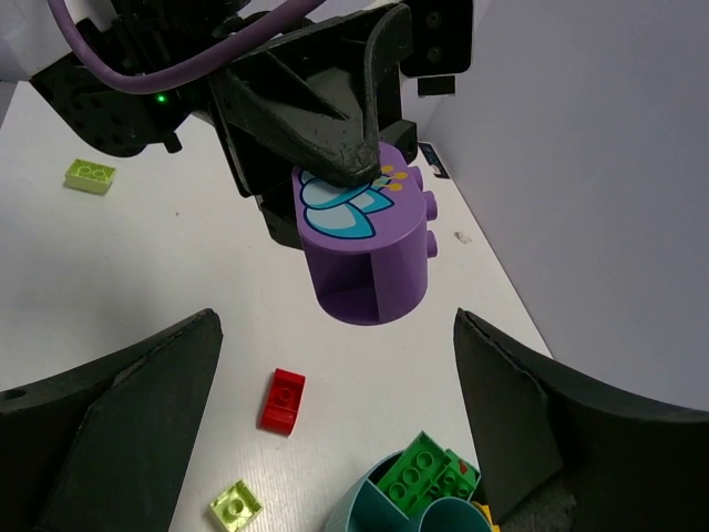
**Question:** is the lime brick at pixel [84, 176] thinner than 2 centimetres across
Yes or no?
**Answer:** No.

